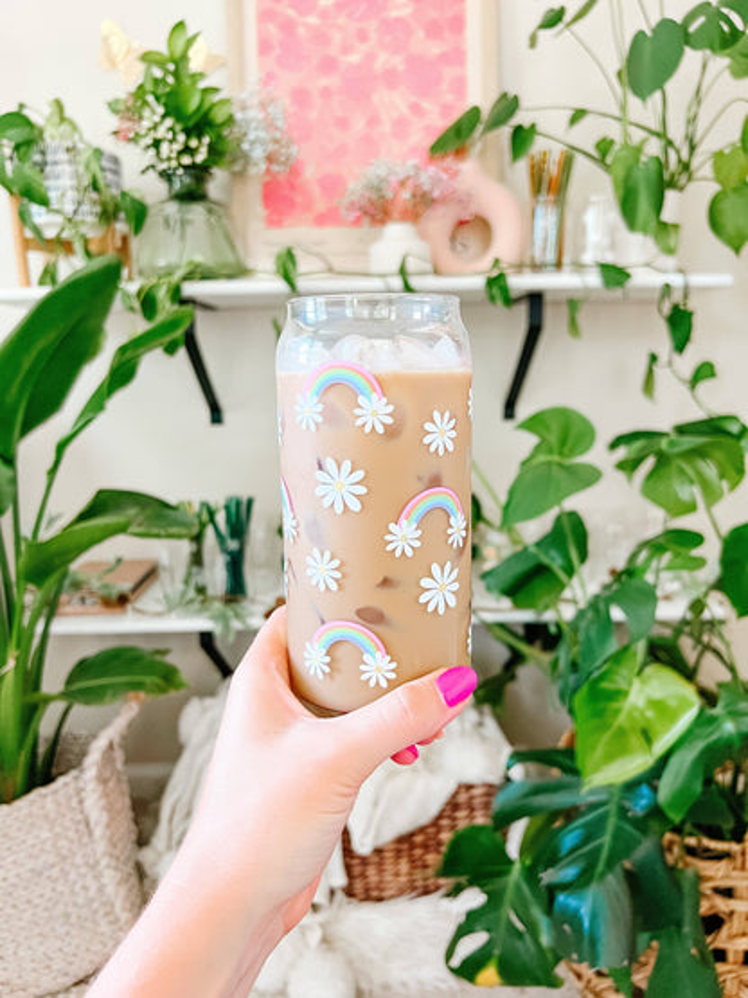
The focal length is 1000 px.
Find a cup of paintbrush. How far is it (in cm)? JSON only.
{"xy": [549, 205], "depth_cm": 163.0}
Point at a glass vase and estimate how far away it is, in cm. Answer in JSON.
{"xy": [187, 232], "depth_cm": 162.7}
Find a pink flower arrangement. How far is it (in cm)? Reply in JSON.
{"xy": [398, 191], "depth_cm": 162.8}
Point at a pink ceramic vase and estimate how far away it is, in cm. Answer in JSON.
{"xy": [475, 225], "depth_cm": 168.4}
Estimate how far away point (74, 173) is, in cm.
159.8
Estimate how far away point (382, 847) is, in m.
1.618
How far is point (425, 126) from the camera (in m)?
1.727
